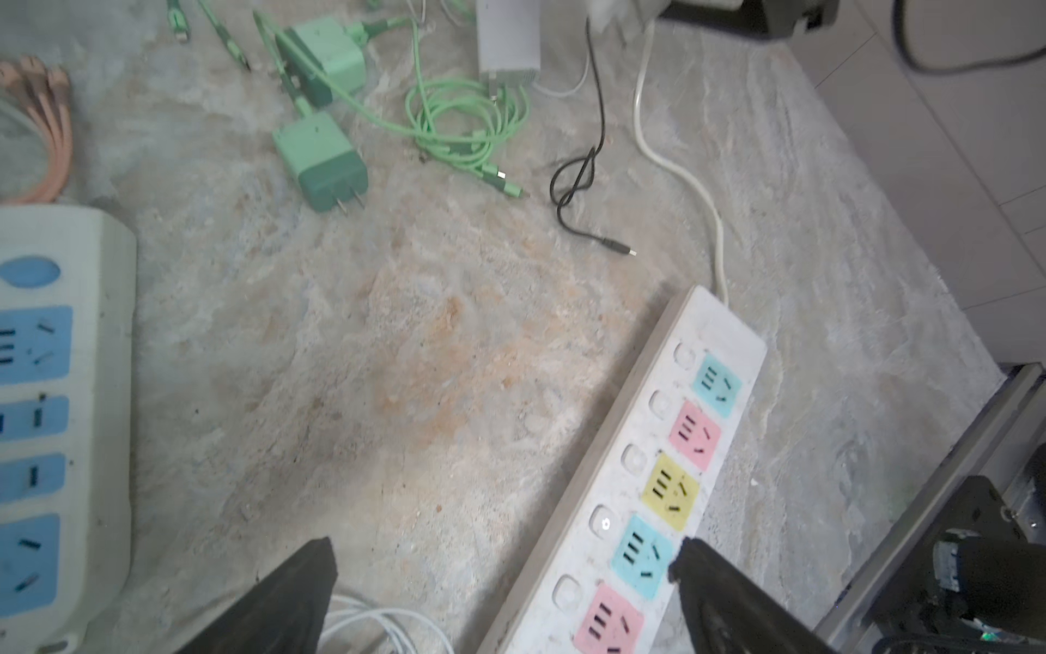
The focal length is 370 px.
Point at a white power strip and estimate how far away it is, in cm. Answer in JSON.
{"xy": [586, 600], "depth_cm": 20.8}
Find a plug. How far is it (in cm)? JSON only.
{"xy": [321, 157], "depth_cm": 23.4}
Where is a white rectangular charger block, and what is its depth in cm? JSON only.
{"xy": [71, 239], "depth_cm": 18.6}
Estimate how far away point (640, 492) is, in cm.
23.3
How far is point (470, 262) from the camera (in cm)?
27.5
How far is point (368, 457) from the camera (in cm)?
22.3
